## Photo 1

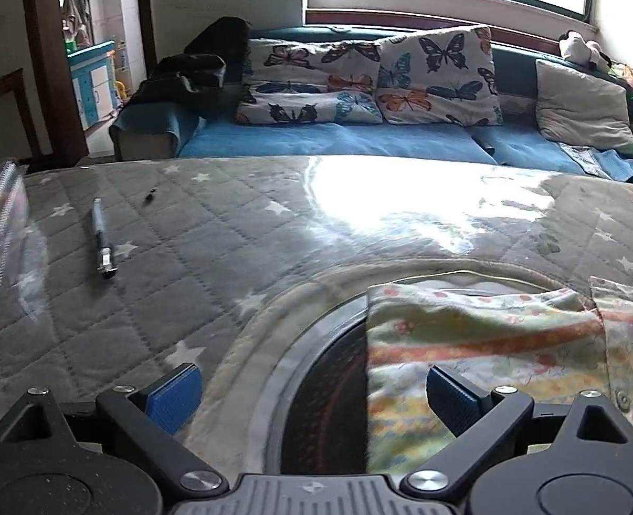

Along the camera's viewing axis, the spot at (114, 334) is 22.7 cm out.
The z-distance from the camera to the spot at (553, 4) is 196.5 cm.
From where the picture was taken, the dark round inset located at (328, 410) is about 19.2 cm away.
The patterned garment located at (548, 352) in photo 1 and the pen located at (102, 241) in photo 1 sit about 34.7 cm from each other.
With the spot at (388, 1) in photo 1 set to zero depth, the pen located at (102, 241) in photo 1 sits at -173.8 cm.
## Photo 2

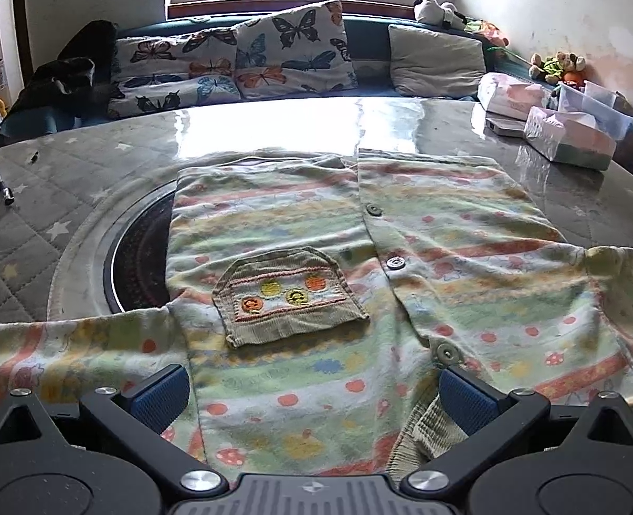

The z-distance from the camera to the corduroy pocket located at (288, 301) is 23.0 cm.
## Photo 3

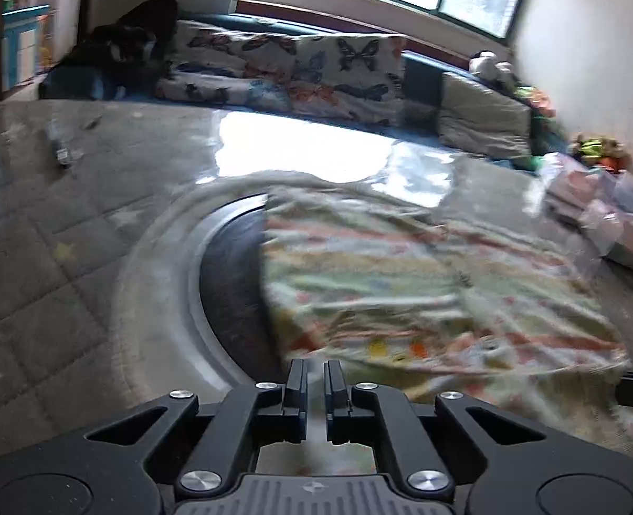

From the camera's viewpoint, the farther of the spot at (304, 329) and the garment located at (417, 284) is the garment located at (417, 284).
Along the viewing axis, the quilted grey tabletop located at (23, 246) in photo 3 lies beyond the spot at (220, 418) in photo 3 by 13.7 cm.
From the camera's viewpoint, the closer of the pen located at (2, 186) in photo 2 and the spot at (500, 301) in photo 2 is the spot at (500, 301) in photo 2.
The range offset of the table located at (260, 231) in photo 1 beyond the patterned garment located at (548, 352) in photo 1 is 10.9 cm.
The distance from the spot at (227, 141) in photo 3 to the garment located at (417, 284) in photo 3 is 27.1 cm.
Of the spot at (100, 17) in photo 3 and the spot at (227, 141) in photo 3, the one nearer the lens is the spot at (227, 141) in photo 3.
